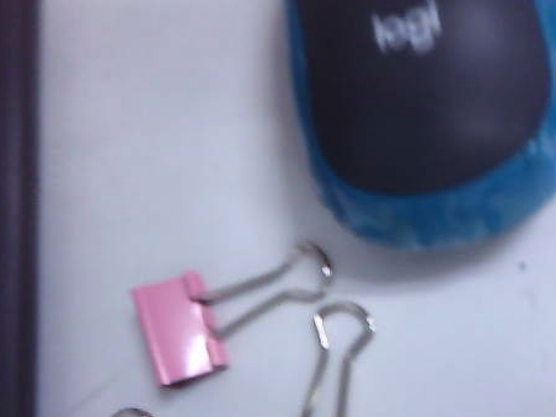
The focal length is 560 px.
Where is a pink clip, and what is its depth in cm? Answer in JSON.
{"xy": [185, 348], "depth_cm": 13.5}
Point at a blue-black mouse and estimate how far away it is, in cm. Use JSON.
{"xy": [439, 99], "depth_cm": 9.2}
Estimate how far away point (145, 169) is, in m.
0.153
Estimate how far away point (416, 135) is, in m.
0.095
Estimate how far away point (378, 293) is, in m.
0.128
